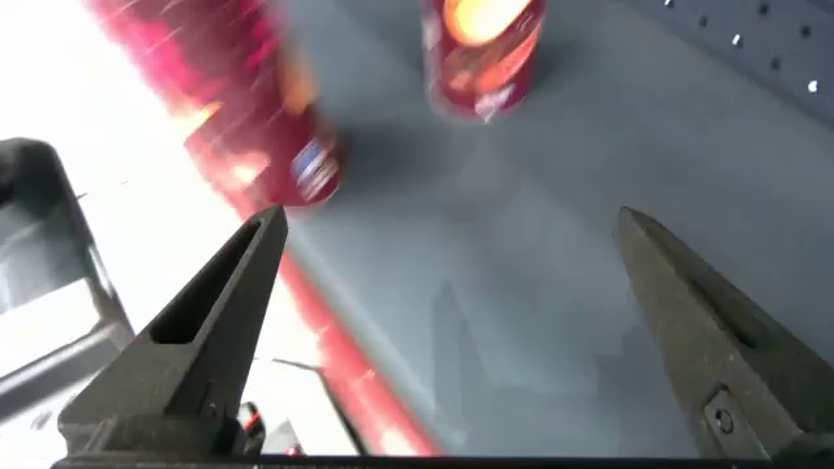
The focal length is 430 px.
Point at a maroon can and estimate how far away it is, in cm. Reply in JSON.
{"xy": [482, 33], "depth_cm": 22.2}
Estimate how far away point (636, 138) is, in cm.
25.8
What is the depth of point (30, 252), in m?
0.419
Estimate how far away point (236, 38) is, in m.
0.144
